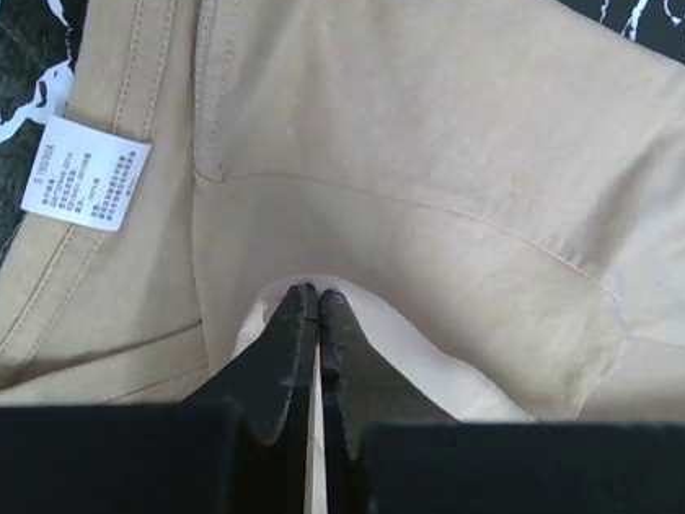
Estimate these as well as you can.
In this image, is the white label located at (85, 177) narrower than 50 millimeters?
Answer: Yes.
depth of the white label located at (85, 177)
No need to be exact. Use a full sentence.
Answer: The distance from the camera to the white label located at (85, 177) comes out to 191 millimeters.
